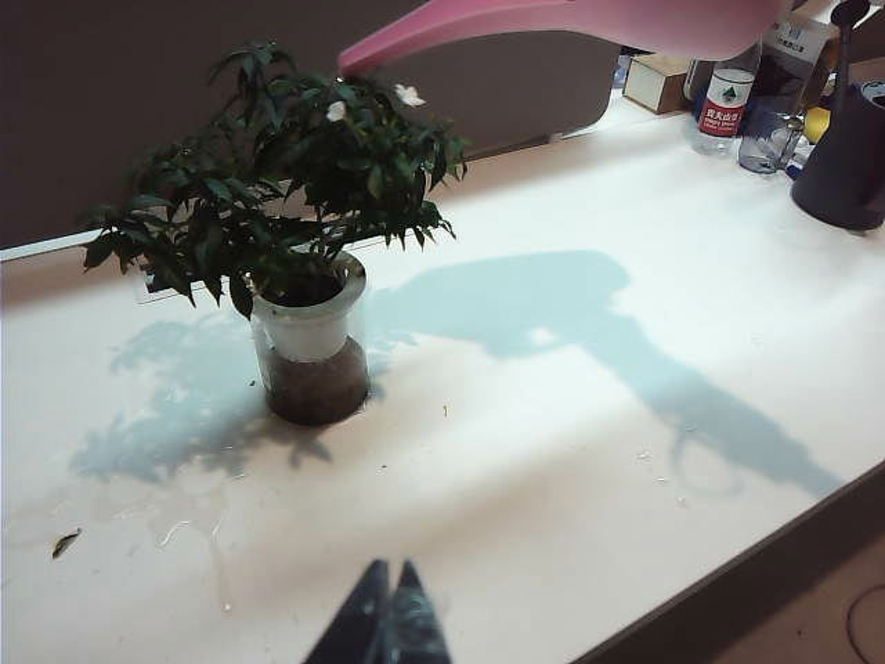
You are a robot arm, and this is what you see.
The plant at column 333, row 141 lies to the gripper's left.
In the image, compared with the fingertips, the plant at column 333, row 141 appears higher.
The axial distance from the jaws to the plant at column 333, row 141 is 0.348 m.
